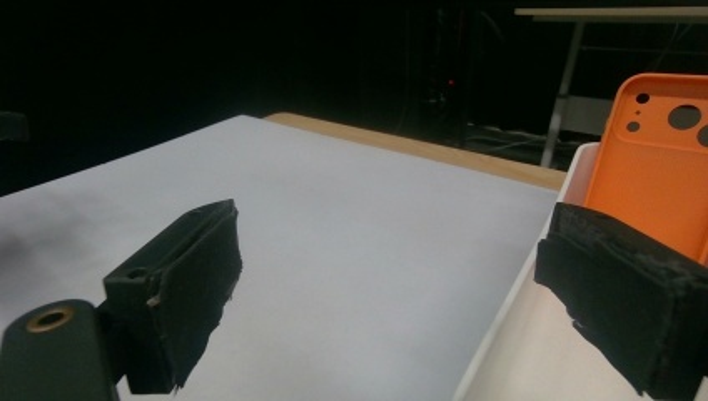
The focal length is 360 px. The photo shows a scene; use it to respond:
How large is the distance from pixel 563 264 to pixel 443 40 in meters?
2.11

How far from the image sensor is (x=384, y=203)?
393 mm

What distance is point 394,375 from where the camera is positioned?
0.22 metres

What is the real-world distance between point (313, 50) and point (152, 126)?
71.1 centimetres

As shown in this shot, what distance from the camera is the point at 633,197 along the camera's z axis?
10.42 inches

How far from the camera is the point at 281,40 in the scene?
1517 mm

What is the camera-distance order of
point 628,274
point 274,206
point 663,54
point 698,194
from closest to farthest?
point 628,274 → point 698,194 → point 274,206 → point 663,54

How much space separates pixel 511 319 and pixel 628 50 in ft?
6.22

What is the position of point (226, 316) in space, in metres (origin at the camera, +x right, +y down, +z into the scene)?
(-0.094, 0.087, 0.267)

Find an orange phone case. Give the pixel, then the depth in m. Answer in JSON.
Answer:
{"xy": [660, 189], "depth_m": 0.256}

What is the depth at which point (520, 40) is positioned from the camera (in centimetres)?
186.7

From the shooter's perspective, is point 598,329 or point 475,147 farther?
point 475,147

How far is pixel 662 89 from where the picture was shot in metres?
0.25

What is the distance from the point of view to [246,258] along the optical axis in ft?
1.06

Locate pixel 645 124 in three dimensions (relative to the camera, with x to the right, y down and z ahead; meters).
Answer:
(0.208, -0.053, 0.256)

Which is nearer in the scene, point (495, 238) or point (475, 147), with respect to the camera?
point (495, 238)

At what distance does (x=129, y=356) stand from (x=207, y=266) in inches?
0.83

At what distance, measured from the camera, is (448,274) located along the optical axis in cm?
29.4
